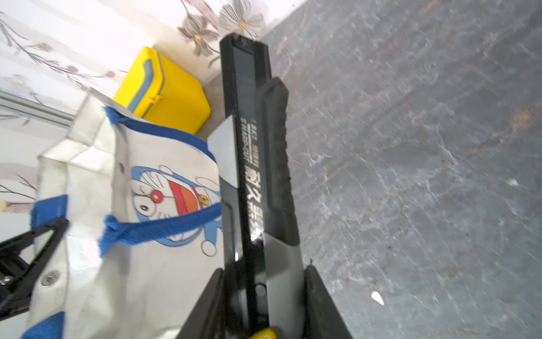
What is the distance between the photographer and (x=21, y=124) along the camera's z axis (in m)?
0.57

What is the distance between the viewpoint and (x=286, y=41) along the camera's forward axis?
0.42 m

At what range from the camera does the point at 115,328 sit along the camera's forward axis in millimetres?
150

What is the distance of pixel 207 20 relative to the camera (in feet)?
1.53

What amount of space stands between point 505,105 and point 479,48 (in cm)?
6.9

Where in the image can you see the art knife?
[251,173]

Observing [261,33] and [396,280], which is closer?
[396,280]

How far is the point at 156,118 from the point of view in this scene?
17.74 inches

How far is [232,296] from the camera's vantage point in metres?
0.07

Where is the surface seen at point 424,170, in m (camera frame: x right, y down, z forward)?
(0.169, 0.000, 0.246)

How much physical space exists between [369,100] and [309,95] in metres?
0.10

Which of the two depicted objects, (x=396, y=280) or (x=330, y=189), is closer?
(x=396, y=280)

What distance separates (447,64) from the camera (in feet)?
0.83

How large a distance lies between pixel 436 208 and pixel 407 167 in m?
0.05

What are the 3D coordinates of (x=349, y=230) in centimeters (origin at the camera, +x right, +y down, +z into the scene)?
(9.7, 7.1, 27.8)

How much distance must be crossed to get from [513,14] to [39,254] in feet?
1.90

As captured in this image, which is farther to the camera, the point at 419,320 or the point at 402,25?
the point at 402,25

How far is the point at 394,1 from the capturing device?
30.8cm
